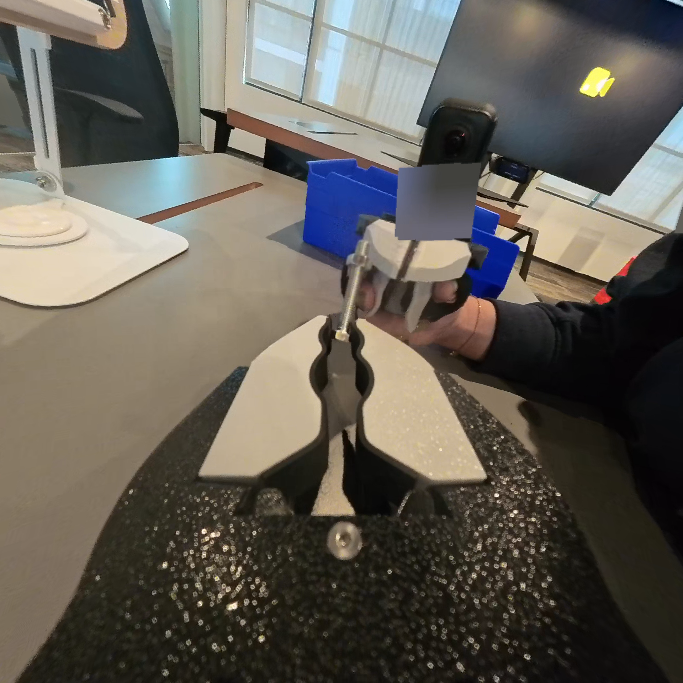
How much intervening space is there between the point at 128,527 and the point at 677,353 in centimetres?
34.6

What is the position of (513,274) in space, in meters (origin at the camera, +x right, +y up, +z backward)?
(0.370, 0.144, -0.617)

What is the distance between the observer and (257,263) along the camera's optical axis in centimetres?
34.1

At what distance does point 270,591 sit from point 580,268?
4.914 metres

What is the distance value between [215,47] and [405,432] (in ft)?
15.121

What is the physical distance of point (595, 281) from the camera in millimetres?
3829

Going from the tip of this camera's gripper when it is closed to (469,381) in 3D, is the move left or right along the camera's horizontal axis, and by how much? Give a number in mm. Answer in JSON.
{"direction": "right", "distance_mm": 127}

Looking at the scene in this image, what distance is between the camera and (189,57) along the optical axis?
120.53 inches

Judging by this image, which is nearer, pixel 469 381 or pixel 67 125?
pixel 469 381

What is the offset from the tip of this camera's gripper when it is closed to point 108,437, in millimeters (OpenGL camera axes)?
(-124, -60, -9)

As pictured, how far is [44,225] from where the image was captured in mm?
261

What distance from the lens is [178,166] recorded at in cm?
54.1

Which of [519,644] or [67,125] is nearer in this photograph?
[519,644]

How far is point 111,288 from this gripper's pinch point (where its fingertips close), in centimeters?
21.3

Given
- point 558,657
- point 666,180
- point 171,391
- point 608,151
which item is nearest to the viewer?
point 558,657

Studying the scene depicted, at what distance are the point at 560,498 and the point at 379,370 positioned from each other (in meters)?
0.053

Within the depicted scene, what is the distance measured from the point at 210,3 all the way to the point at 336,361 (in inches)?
176.83

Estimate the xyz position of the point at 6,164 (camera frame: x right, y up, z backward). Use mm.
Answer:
(-2102, 1107, -1797)

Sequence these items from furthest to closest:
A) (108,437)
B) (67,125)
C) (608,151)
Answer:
(608,151), (67,125), (108,437)

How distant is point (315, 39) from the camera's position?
3109mm

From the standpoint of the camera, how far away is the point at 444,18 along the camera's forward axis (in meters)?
2.858

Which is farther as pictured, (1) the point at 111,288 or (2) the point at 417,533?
(1) the point at 111,288

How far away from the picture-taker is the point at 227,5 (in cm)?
299.9

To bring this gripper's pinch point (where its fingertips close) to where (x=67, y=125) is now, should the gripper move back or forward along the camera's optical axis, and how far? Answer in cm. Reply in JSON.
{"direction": "forward", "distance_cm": 51.3}

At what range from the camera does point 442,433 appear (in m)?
0.074

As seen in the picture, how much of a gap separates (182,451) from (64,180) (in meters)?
0.488

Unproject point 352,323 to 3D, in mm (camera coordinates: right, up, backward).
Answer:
(5, 7, -122)
